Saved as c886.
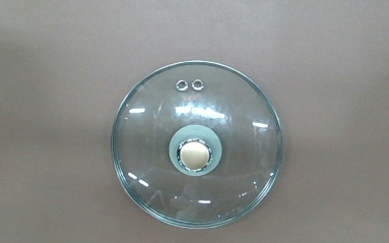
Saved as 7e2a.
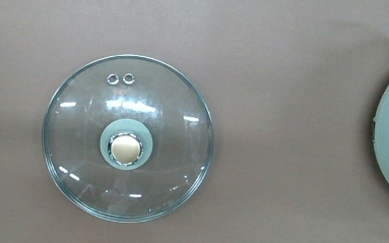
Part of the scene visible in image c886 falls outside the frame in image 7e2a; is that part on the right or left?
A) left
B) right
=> A) left
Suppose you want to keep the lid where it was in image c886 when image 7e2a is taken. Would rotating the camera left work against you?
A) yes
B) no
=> B) no
